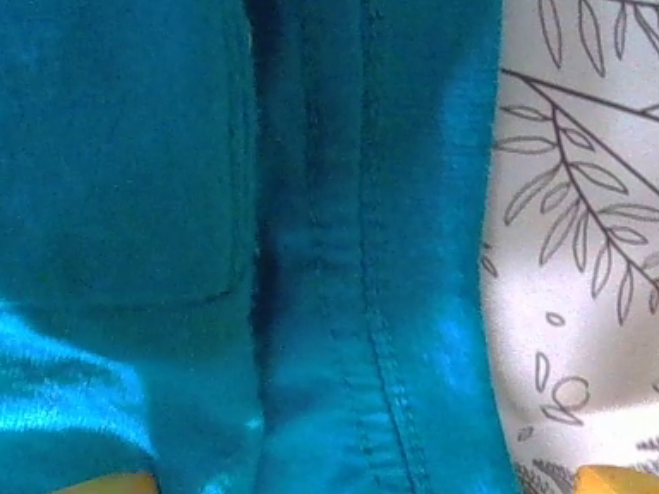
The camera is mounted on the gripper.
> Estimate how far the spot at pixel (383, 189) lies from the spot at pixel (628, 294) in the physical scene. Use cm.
Approx. 3.9 centimetres
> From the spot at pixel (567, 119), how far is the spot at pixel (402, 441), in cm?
Approx. 5.1 centimetres
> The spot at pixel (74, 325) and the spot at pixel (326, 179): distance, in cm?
Approx. 3.7 centimetres
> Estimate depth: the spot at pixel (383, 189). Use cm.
Approx. 8.5 centimetres
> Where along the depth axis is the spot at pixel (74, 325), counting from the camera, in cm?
Approx. 8.7 centimetres
